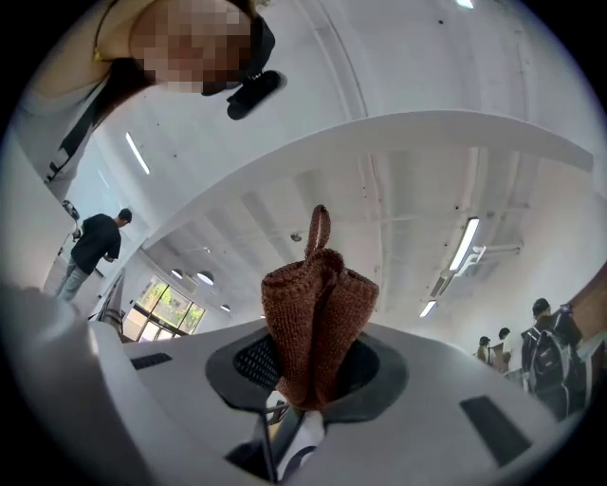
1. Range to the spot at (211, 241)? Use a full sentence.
The distance from the camera to the spot at (211, 241) is 15.1 feet.
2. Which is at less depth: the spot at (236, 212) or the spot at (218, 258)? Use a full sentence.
Of the spot at (218, 258) and the spot at (236, 212), the one nearer the lens is the spot at (236, 212).
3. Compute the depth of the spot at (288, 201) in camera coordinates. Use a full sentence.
In camera coordinates, the spot at (288, 201) has a depth of 9.4 feet.
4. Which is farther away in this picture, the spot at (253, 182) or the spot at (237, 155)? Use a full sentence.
Of the pair the spot at (253, 182) and the spot at (237, 155), the one farther out is the spot at (237, 155).
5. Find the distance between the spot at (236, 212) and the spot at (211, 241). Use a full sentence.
Taking depth into account, the spot at (236, 212) and the spot at (211, 241) are 7.0 feet apart.
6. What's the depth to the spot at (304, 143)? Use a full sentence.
Along the camera's viewing axis, the spot at (304, 143) is 2.7 feet out.
